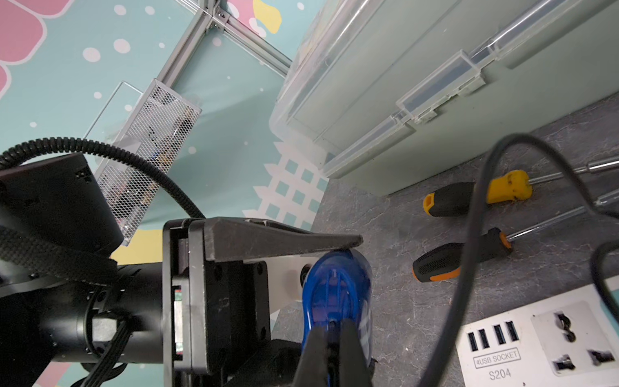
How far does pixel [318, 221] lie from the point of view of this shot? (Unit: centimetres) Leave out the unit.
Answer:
64.8
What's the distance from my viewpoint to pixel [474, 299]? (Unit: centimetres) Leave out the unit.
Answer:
24.7
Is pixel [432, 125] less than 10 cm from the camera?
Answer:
no
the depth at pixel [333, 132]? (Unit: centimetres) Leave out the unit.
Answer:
35.1
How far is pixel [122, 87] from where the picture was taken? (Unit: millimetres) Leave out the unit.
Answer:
607
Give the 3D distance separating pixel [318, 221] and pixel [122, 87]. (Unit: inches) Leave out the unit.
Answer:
19.5
